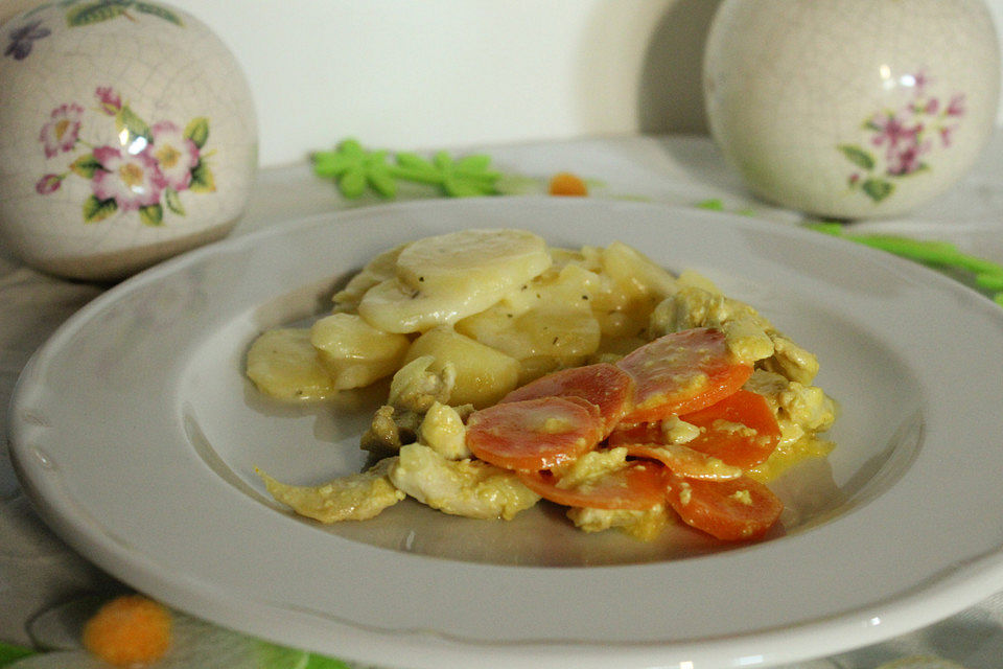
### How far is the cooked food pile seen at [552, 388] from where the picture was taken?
39.6 cm

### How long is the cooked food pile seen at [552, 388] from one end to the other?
15.5 cm

